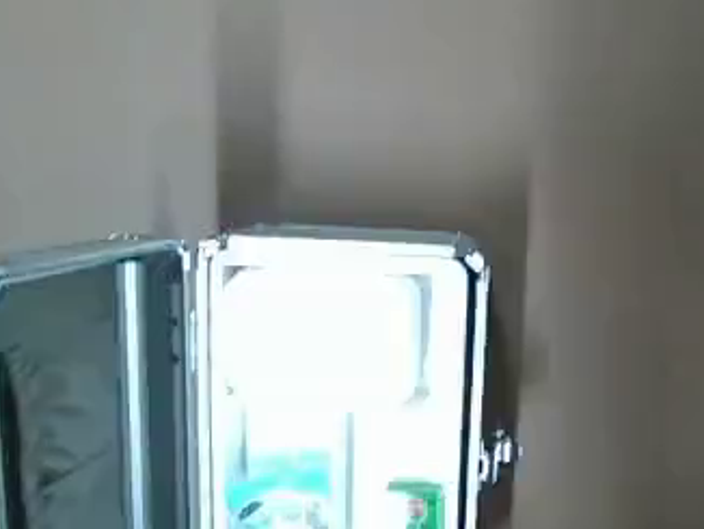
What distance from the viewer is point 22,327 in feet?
1.273

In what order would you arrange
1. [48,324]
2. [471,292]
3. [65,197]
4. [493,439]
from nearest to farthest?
[48,324] → [471,292] → [493,439] → [65,197]

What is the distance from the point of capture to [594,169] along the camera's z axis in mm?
566

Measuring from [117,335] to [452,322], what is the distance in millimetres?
183

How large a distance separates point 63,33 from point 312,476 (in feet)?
1.115

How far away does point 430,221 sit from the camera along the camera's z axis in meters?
0.584

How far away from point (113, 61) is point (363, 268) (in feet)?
0.807

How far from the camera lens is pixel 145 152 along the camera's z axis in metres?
0.602

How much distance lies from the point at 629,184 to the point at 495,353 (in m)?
0.150

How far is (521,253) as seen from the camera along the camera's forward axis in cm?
57.9

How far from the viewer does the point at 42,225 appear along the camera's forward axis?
0.617 meters

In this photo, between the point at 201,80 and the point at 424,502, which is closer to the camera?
the point at 424,502

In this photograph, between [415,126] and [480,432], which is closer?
[480,432]

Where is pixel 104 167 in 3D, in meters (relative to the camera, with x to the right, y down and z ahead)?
(-0.167, -0.065, 0.607)

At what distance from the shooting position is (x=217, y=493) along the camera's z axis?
20.02 inches

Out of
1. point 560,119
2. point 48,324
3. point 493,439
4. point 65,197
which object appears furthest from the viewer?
point 65,197

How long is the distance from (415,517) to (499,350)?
14.1cm

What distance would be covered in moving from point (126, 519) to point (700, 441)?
15.44 inches

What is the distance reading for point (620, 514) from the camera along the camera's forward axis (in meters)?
0.592

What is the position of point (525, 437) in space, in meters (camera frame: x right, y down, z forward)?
(0.127, 0.126, 0.594)

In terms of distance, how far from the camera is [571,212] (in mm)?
571

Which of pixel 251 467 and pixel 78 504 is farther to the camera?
pixel 251 467

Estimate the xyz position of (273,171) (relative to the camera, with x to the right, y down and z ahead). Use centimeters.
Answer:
(-5.2, -6.3, 59.3)
